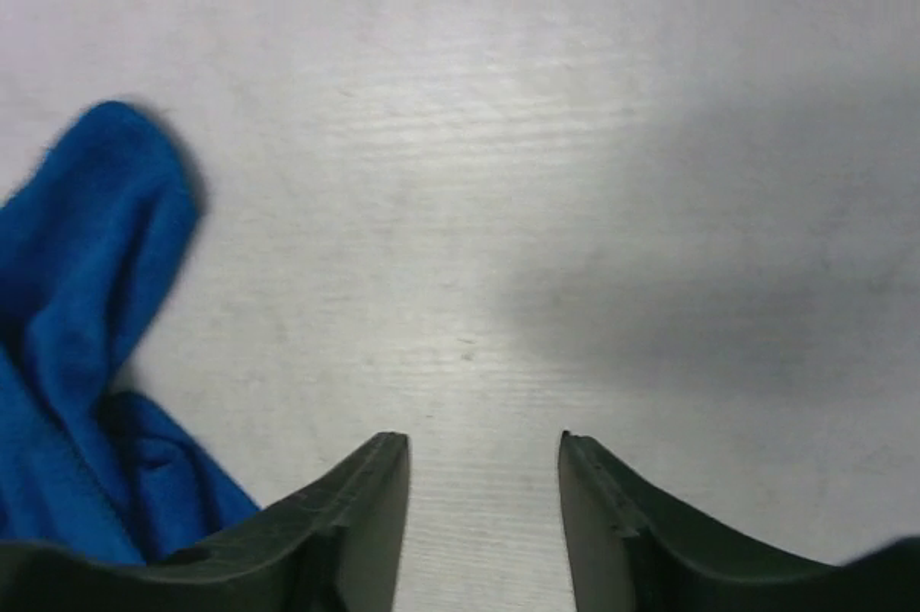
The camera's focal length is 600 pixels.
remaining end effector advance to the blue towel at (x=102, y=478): 3.7 cm
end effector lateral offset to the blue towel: 15.1 cm left
